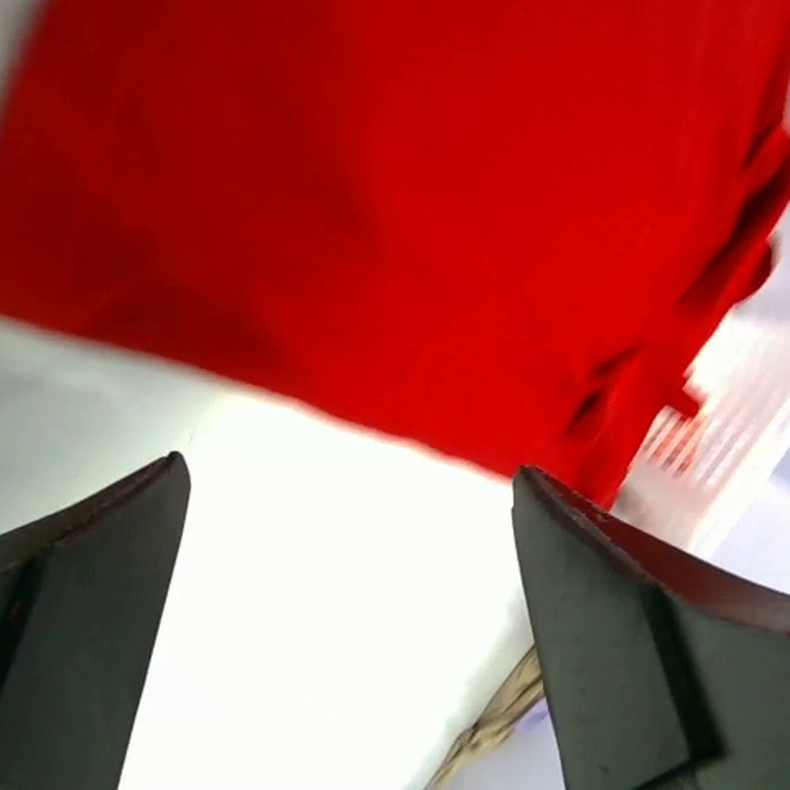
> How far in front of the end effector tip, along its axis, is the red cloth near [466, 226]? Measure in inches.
5.7 inches
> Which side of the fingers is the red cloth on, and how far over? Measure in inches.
right: 1.7 inches
